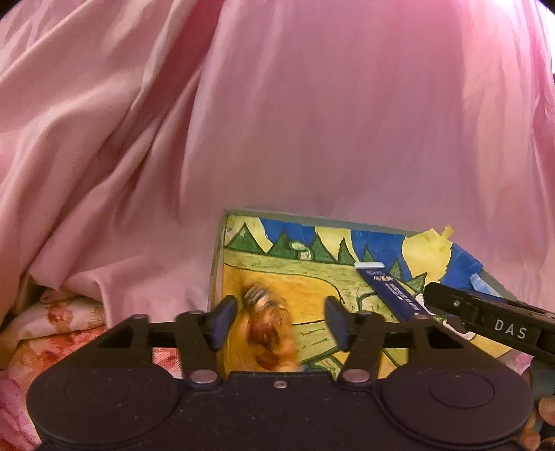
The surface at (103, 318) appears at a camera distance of 15.0 cm.
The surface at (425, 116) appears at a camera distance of 34.5 cm.
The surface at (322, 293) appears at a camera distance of 24.5 cm.
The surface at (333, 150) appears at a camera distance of 31.0 cm.
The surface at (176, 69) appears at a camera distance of 20.7 cm.
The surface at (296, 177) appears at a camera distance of 31.0 cm.
